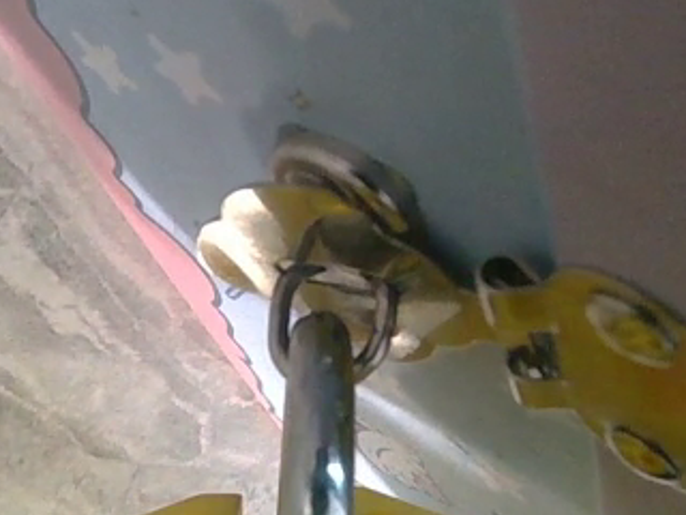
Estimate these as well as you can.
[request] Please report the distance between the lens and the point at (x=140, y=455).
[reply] 116 millimeters.
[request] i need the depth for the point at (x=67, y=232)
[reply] 93 millimeters.
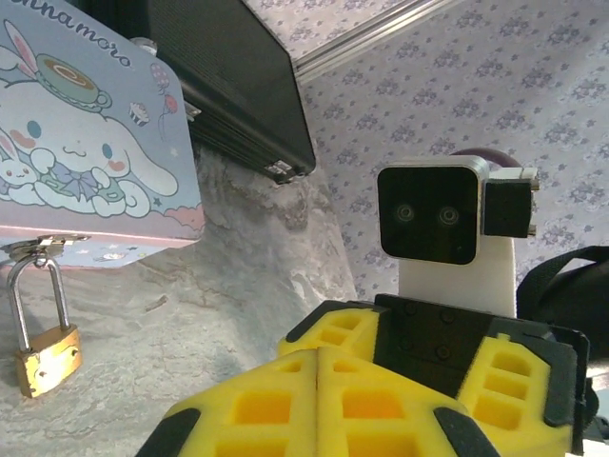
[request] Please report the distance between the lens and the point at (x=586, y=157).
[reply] 644 millimeters.
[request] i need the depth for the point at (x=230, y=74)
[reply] 366 millimeters.
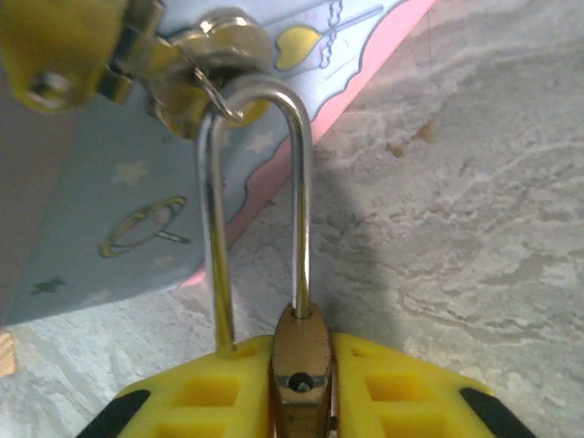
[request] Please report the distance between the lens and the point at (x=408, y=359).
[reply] 74 millimeters.
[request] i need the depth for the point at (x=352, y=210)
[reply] 91 millimeters.
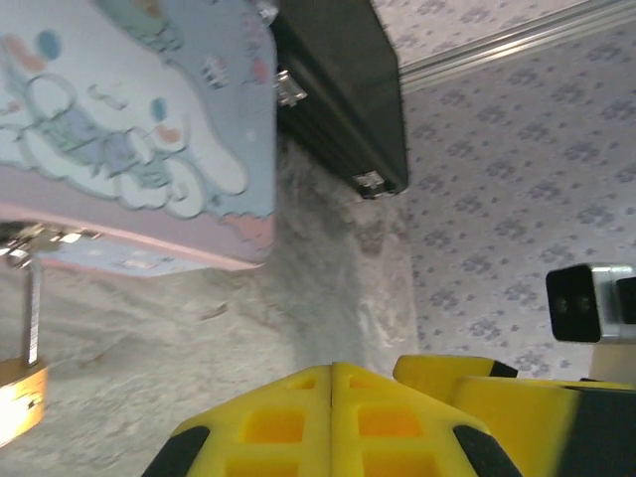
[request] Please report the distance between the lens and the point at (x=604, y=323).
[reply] 190 millimeters.
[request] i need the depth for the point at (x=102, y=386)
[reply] 174 millimeters.
